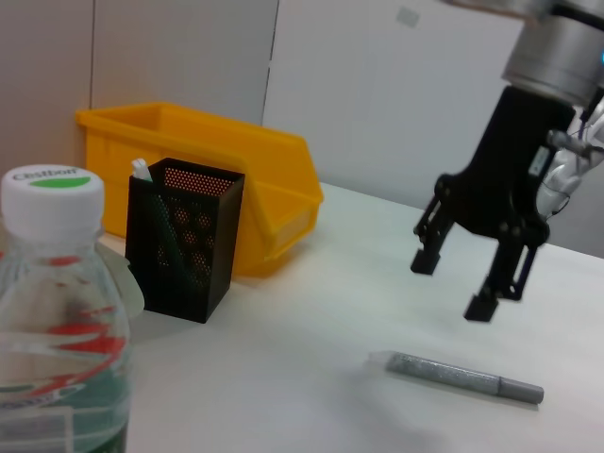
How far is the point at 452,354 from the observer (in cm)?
48.3

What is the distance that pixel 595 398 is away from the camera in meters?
0.458

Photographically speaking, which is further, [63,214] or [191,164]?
[191,164]

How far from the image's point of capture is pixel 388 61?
853 mm

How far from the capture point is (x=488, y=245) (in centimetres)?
76.1

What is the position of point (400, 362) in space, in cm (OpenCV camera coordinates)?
(8.0, 10.2, 44.0)

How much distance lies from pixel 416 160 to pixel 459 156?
63 millimetres

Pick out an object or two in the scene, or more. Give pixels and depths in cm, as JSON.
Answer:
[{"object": "bottle", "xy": [57, 310], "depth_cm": 19.4}, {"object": "glue", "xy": [461, 378], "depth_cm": 43.6}]

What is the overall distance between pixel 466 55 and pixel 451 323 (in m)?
0.449

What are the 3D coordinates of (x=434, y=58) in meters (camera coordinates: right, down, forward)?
(0.200, -0.245, 0.834)

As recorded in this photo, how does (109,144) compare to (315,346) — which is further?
(109,144)

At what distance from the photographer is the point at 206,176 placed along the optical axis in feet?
1.617

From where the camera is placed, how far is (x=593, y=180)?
2.279 meters

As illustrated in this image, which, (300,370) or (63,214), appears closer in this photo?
(63,214)

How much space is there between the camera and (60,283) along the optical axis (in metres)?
0.193

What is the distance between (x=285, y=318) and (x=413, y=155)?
478 millimetres

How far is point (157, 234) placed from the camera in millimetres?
442

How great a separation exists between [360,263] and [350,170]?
0.323 meters
